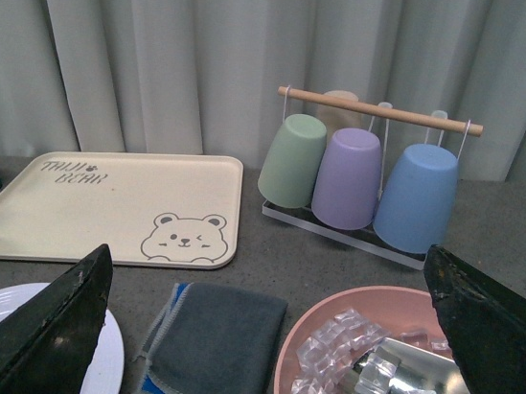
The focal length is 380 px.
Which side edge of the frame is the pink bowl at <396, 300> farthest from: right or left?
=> Left.
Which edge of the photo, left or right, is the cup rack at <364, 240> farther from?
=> Left.
